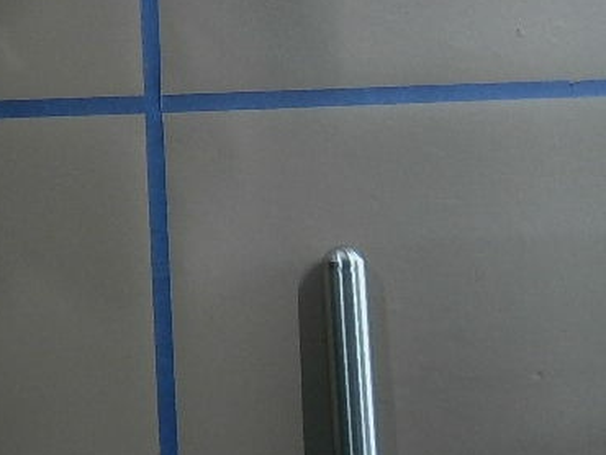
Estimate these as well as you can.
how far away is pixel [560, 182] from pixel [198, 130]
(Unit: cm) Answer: The distance is about 20.3 centimetres.
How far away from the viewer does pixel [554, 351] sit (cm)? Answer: 43.3 centimetres from the camera.
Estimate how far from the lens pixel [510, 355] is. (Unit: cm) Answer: Its depth is about 42.9 centimetres.
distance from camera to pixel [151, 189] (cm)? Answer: I'd say 40.8 centimetres.
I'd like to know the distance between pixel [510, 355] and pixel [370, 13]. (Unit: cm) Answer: I'd say 20.4 centimetres.
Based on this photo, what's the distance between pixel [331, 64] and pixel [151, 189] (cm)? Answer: Best guess: 12.0 centimetres.
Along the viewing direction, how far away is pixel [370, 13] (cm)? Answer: 42.9 centimetres.
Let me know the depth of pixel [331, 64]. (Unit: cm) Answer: 42.4 centimetres.
